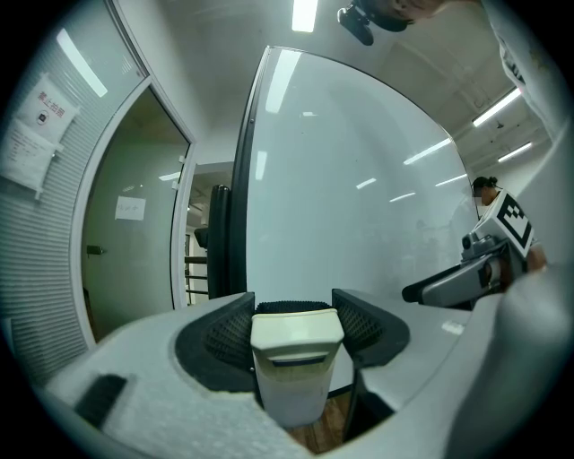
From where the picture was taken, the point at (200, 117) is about 121 cm away.
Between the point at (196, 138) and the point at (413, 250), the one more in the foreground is the point at (413, 250).
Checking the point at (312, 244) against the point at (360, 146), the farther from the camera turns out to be the point at (360, 146).
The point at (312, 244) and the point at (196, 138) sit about 191 cm from each other.
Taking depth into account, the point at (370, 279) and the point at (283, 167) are 20 cm apart.
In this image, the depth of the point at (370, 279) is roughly 17 cm.
